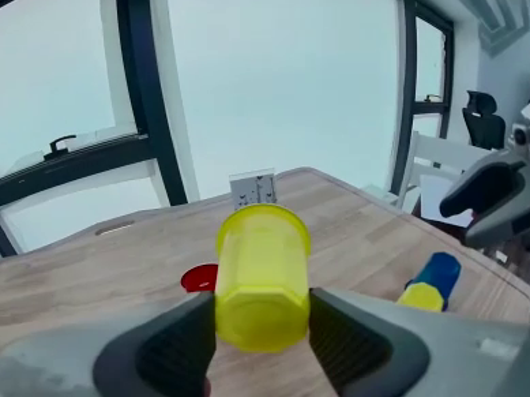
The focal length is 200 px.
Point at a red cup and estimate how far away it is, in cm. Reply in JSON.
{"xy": [200, 277], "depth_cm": 27.2}
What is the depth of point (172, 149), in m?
0.760
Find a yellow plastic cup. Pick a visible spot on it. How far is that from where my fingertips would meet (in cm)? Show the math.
Where the fingertips would meet: pixel (269, 280), depth: about 11.0 cm
Yellow plastic cup: pixel (265, 243), depth: about 10.9 cm
Forward = object depth - fingertip depth = 10.9 - 11.0 = -0.1 cm
Right of the fingertips: about -0.3 cm
Down from the fingertips: about -2.2 cm
Straight-line distance = sqrt(forward^2 + right^2 + down^2) = sqrt((-0.1)^2 + (-0.3)^2 + (-2.2)^2) = 2.2 cm
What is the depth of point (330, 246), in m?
0.385
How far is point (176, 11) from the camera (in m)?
0.648
